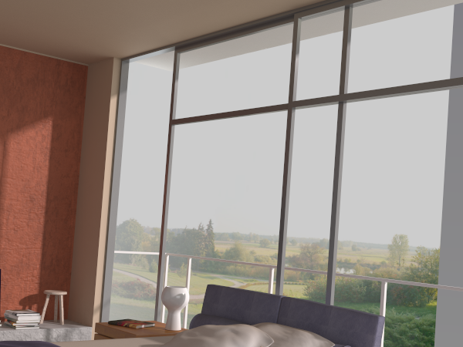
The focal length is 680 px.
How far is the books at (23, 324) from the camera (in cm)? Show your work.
Opposite edges: (3, 323), (39, 325)
Physical span ≈ 35.8 cm
Span in pixels = √((39 − 3)² + (325 − 323)²) = 36 px
Depth = focal length × physical span / span in pixels = 680 × 35.8 / 36 = 676.2 cm
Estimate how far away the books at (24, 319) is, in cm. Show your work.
Opposite edges: (6, 318), (40, 316)
Physical span ≈ 34.4 cm
Span in pixels = √((40 − 6)² + (318 − 316)²) = 34 px
Depth = focal length × physical span / span in pixels = 680 × 34.4 / 34 = 688.0 cm
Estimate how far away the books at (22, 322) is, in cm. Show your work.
Opposite edges: (6, 321), (39, 323)
Physical span ≈ 33.2 cm
Span in pixels = √((39 − 6)² + (323 − 321)²) = 33 px
Depth = focal length × physical span / span in pixels = 680 × 33.2 / 33 = 684.1 cm
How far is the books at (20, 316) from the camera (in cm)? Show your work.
Opposite edges: (4, 315), (40, 317)
Physical span ≈ 36.6 cm
Span in pixels = √((40 − 4)² + (317 − 315)²) = 36 px
Depth = focal length × physical span / span in pixels = 680 × 36.6 / 36 = 691.3 cm
